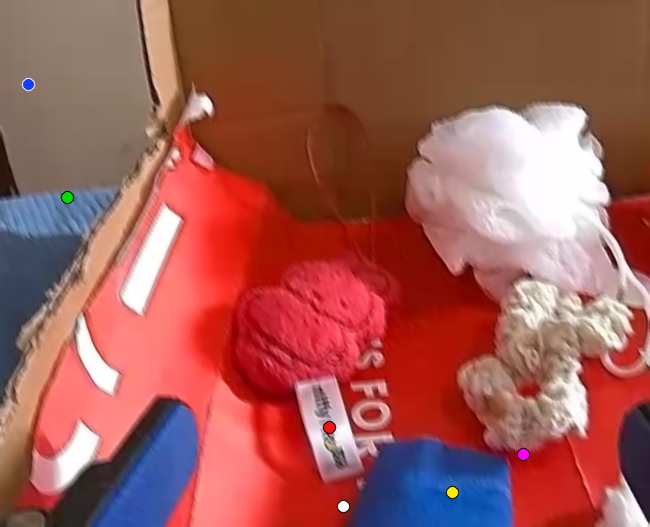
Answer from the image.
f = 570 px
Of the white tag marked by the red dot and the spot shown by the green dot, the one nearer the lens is the white tag marked by the red dot.
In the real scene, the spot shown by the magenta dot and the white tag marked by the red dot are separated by 2.4 in, point to point.
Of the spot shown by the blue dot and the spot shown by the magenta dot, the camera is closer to the spot shown by the magenta dot.
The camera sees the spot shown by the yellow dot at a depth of 5.5 in.
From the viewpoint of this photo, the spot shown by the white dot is 6.1 in away.
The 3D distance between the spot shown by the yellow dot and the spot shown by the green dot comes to 12.5 in.
